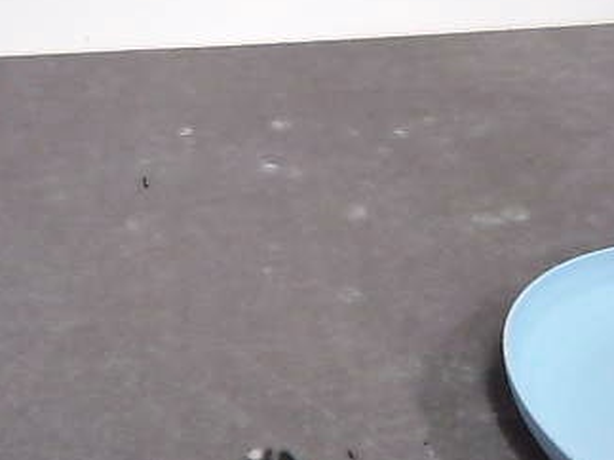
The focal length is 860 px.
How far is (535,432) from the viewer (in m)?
0.29

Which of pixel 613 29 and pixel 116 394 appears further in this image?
pixel 613 29

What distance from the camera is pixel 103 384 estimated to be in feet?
1.11

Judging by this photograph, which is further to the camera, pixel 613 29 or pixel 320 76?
pixel 613 29

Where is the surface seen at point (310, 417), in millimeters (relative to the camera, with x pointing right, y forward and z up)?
(2, 323, -71)

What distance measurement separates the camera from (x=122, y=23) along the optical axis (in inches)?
29.43

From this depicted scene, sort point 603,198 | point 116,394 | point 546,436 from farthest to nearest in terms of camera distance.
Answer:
point 603,198
point 116,394
point 546,436

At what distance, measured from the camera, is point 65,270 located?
1.375 ft

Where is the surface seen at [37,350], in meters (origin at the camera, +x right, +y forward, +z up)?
(-0.114, 0.359, -0.051)

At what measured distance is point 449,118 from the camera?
60.9 centimetres

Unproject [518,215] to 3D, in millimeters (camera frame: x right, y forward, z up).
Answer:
(114, 477, 7)

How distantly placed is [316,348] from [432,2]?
50.1 centimetres

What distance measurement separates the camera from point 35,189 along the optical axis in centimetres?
50.4

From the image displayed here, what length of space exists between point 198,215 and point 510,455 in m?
0.23

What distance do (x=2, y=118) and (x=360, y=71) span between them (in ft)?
0.90

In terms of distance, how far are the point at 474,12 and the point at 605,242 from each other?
15.65 inches

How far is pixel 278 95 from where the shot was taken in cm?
65.0

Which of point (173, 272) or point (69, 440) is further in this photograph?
point (173, 272)

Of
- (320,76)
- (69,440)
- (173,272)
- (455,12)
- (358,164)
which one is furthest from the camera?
(455,12)

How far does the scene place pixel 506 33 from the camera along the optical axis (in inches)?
31.10

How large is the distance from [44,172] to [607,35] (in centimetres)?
50.8

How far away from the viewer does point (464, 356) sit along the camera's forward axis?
1.180ft

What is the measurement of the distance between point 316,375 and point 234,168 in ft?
0.71
